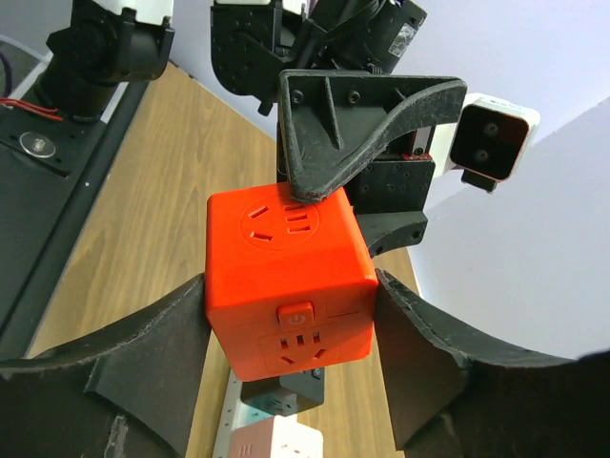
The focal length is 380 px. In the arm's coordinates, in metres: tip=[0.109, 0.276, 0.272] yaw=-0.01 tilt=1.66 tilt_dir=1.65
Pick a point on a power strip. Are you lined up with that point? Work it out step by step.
Power strip: pixel (238, 415)
Spot straight below the gripper: (293, 280)
Offset right in the image ≈ 0.136 m (as if seen from straight overhead; perspective puts the point's pixel left of the landing spot)
Offset up in the image ≈ 0.045 m (as if seen from straight overhead; perspective puts the point's pixel below the landing spot)
Image right, in the arm's axes = (cos(yaw), sin(yaw)) = (cos(-0.01), sin(-0.01)) = (1.000, -0.010)
Image up, in the arm's axes = (-sin(yaw), cos(yaw)) = (0.010, 1.000)
Move = offset right × image right + offset up × image up = 0.136 × (1.000, -0.010) + 0.045 × (0.010, 1.000) = (0.136, 0.044) m
Goal = tip + move = (0.109, 0.276) + (0.136, 0.044) = (0.245, 0.320) m
Distance to move = √(0.136² + 0.044²) = 0.143 m
Lined up (within 0.02 m)? 0.143 ≥ 0.02, so no
